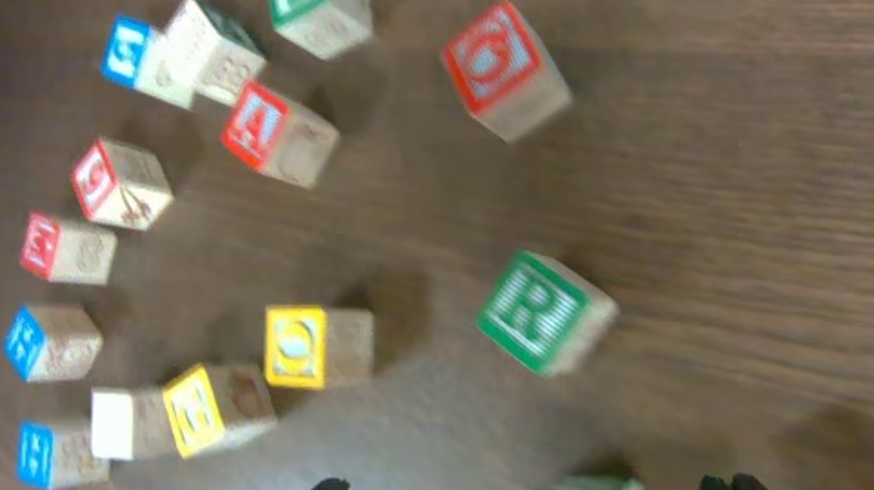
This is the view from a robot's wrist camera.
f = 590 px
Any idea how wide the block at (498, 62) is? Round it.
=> Around 3 centimeters
